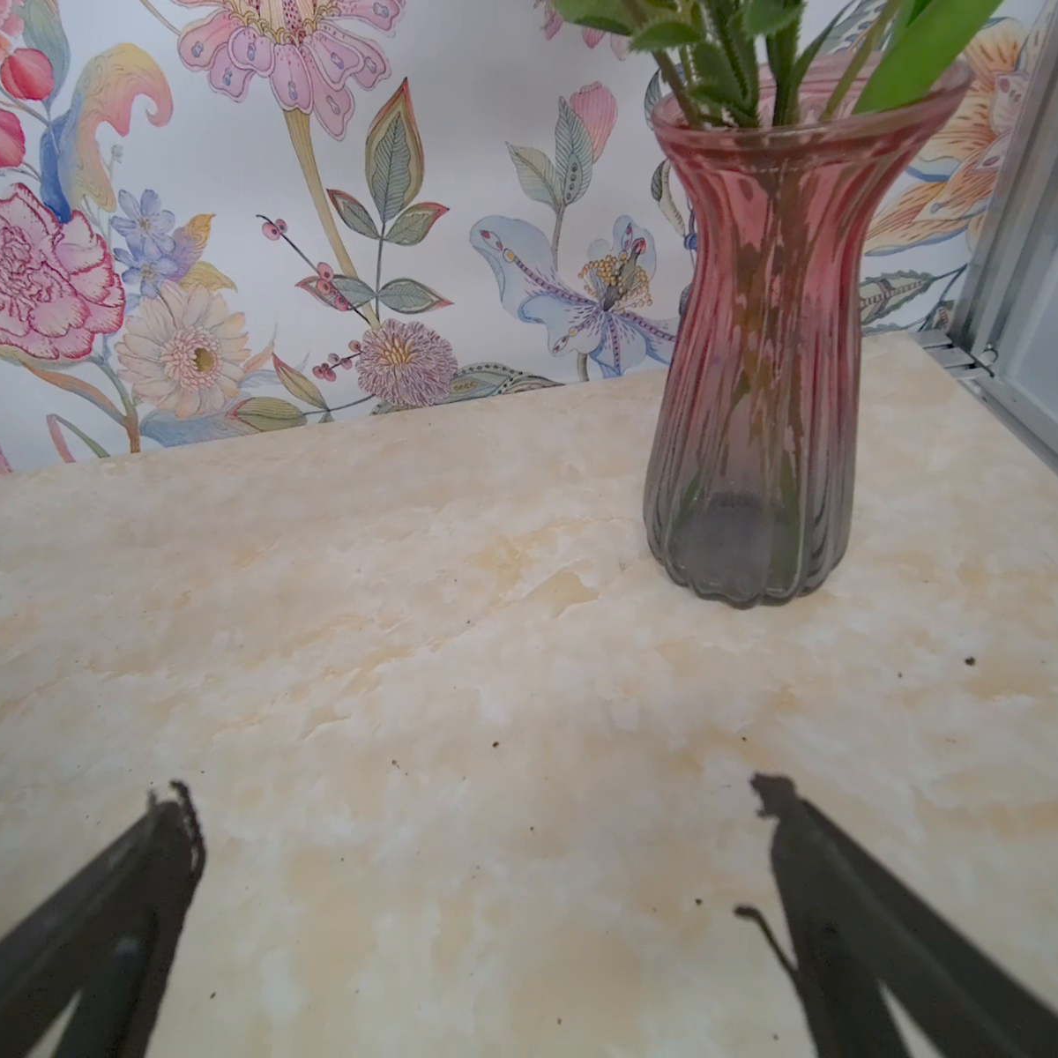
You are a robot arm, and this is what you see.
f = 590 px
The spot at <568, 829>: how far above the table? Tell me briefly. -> It's 0 millimetres up.
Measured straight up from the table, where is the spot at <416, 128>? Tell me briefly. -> Its height is 190 millimetres.
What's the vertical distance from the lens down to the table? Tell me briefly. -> The camera is at 268 millimetres.
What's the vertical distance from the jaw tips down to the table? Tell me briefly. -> The drop is 169 millimetres.
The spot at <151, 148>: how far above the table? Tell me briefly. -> It's 212 millimetres up.
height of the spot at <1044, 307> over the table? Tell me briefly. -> It's 18 millimetres up.
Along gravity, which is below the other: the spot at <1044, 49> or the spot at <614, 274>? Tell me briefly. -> It's the spot at <614, 274>.
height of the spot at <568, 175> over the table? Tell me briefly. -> It's 144 millimetres up.
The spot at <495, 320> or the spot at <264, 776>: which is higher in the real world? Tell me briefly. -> The spot at <495, 320> is higher.
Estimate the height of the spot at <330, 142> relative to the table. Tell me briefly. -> Its height is 193 millimetres.
